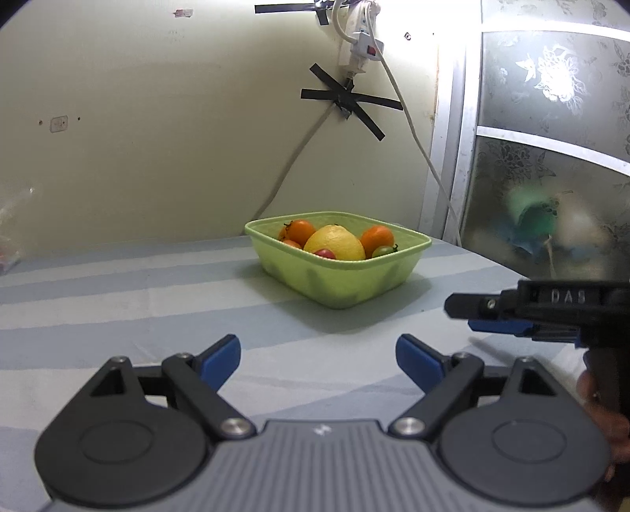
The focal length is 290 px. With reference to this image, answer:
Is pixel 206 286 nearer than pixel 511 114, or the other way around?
pixel 206 286

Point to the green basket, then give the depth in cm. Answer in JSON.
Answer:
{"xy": [343, 288], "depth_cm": 25.3}

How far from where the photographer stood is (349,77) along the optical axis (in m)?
0.449

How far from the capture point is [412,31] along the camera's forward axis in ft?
1.531

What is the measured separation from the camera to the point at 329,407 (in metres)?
0.168

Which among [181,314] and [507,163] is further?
[507,163]

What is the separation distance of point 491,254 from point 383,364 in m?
0.515

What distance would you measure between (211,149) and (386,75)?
0.375 meters

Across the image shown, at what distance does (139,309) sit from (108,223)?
9.77 inches

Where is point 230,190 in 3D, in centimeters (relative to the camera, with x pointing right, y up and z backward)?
(-15.4, 13.6, -45.7)

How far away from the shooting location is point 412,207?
0.657 metres

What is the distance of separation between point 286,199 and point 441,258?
28.1 centimetres

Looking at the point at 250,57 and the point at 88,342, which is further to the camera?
the point at 250,57

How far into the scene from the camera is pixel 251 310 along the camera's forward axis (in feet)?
0.845

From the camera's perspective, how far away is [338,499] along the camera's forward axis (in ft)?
0.121

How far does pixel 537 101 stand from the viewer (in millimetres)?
392

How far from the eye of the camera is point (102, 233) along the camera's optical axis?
374mm

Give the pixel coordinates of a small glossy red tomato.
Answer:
[325, 253]

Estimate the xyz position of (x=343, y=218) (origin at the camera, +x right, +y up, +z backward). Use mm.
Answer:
(30, 77, -422)
